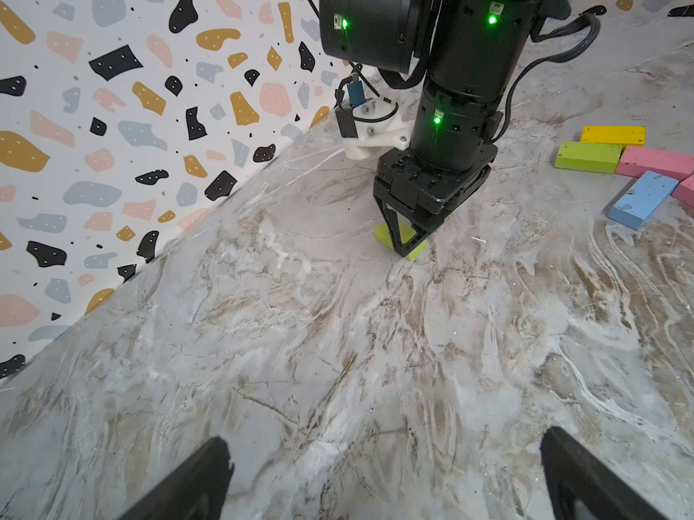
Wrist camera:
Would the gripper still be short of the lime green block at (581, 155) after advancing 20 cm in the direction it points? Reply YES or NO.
YES

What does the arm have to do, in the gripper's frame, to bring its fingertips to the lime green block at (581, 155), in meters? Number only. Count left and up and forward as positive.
-0.241, 0.051, 0.311

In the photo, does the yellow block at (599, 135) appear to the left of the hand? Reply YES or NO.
NO

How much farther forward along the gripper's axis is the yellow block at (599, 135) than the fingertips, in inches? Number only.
13.1

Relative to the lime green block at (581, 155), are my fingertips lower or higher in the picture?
lower

